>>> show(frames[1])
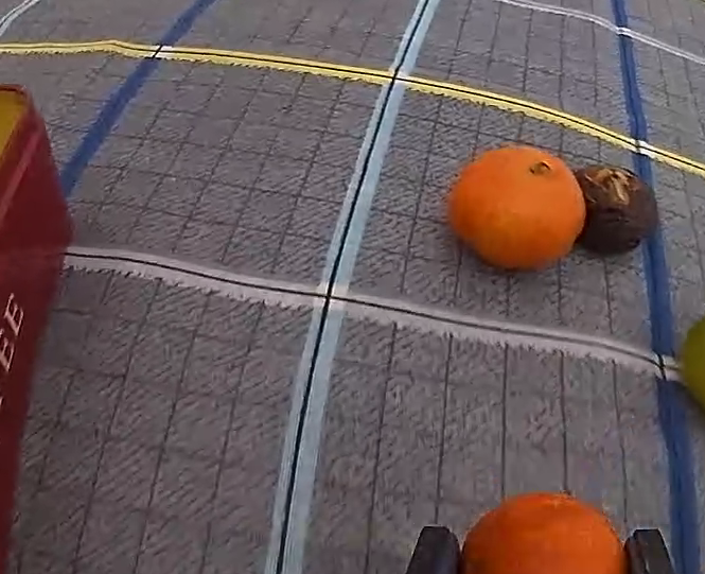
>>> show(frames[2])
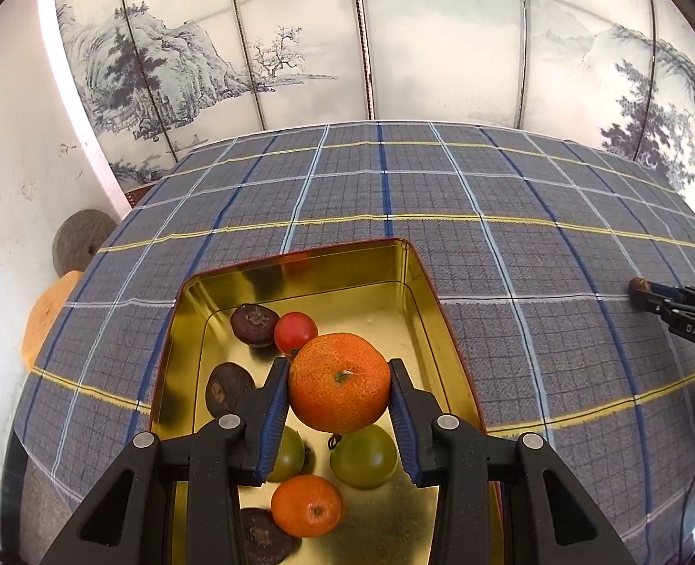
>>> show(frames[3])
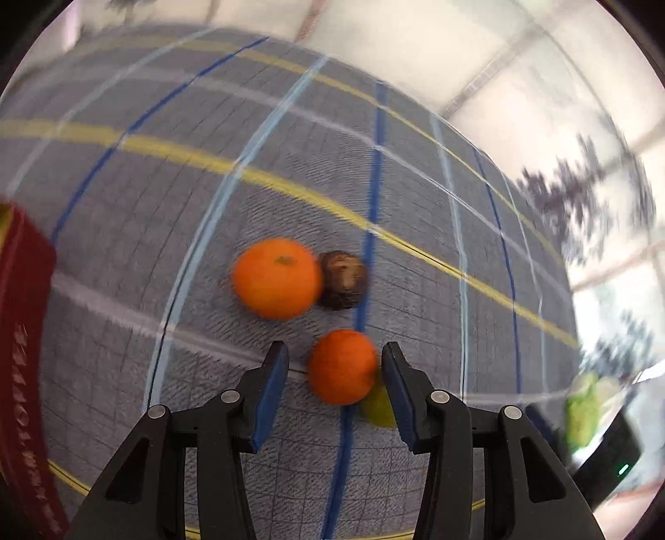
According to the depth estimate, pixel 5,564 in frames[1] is 13.6 centimetres from the camera.
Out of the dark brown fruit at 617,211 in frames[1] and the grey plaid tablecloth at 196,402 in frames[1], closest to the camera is the grey plaid tablecloth.
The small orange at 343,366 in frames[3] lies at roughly 10.5 centimetres from the camera.
